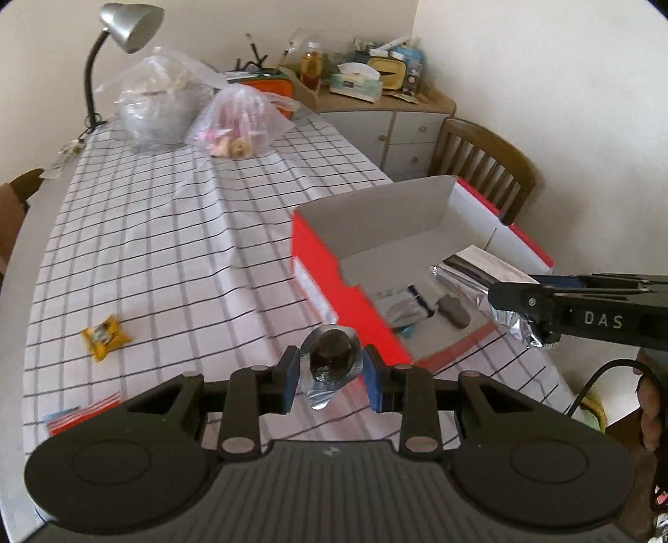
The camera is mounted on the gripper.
The distance of the surface at (110, 502) from the surface at (583, 260) is about 43.5 inches.
As the crow flies, the surface at (403, 173) to the surface at (589, 356) is 38.4 inches.
The vector from the surface at (588, 211) to the surface at (277, 178) has a length of 34.9 inches.
The distance from the camera to the surface at (589, 356) is 30.4 inches.
